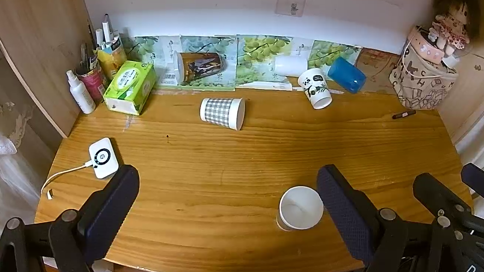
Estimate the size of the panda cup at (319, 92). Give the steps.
Physical span: about 10.5 cm
Edges: (306, 70), (328, 106)
Apparent span = sqrt((328 - 306)^2 + (106 - 70)^2) = 42 px
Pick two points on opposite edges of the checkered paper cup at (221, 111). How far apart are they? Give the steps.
Physical span: about 5.8 cm
Edges: (220, 125), (223, 98)
Apparent span = sqrt((223 - 220)^2 + (125 - 98)^2) = 27 px
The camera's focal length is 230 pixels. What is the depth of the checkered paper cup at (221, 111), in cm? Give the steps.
Depth = focal length * physical span / apparent span = 230 * 5.8 / 27 = 49.4 cm
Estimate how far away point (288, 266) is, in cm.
31.0
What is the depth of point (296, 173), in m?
0.435
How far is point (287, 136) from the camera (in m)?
0.493
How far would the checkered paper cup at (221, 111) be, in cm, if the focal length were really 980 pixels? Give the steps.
Depth = focal length * physical span / apparent span = 980 * 5.8 / 27 = 210.5 cm
